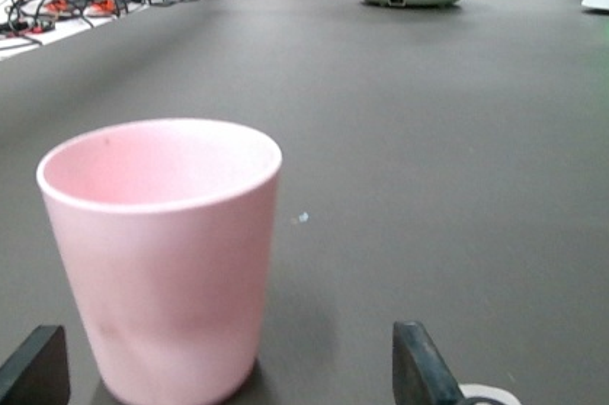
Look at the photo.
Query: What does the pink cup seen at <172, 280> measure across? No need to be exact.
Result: 64 millimetres
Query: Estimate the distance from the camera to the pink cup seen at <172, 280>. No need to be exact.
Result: 158 millimetres
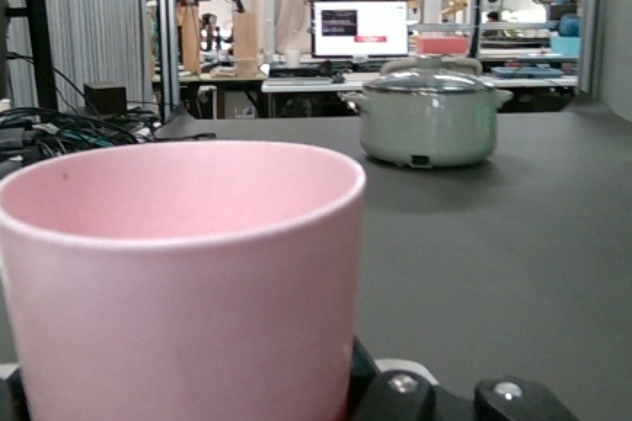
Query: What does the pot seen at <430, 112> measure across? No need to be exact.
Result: 234 millimetres
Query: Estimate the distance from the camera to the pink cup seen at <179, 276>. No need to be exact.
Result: 80 millimetres
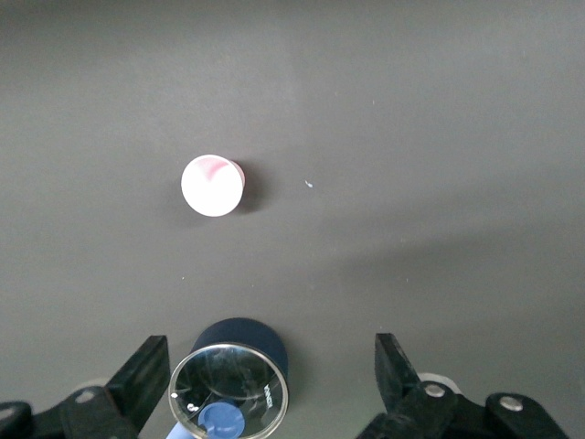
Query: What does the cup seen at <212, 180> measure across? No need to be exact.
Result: 80 millimetres
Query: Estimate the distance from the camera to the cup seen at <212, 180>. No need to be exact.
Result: 462 millimetres
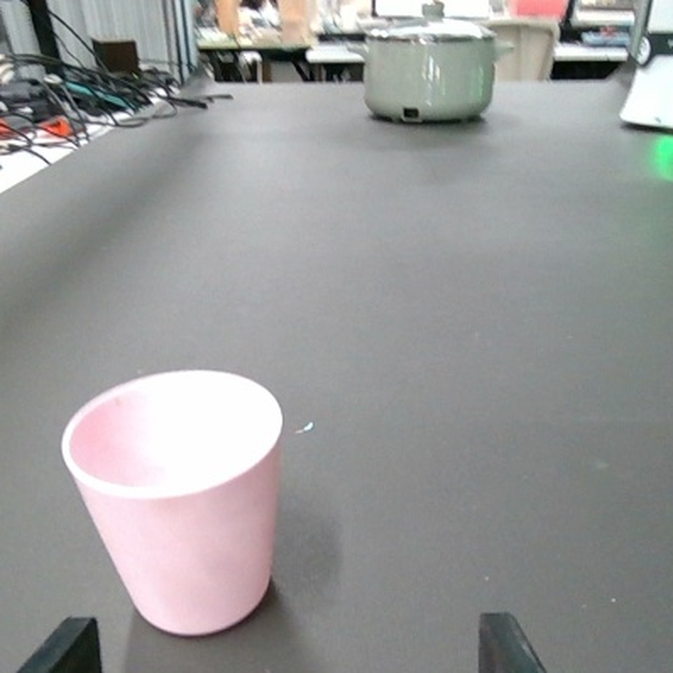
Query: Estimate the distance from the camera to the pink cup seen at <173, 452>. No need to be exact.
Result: 271 millimetres
